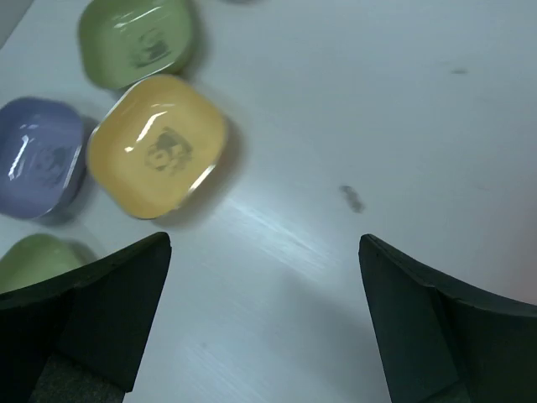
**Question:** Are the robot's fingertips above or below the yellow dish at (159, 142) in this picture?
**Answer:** below

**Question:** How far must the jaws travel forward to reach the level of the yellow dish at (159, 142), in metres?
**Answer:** 0.214 metres

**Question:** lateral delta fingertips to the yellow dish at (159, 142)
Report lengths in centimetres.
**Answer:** left by 13.1 centimetres

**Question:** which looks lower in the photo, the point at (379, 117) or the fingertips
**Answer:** the fingertips

